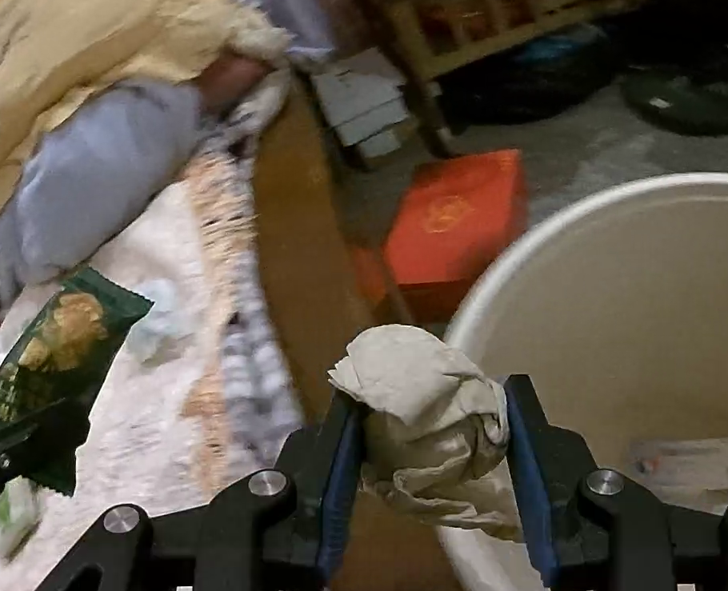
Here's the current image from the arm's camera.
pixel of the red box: (461, 217)
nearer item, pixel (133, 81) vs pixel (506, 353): Pixel (506, 353)
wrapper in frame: Yes
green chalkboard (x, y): Not visible
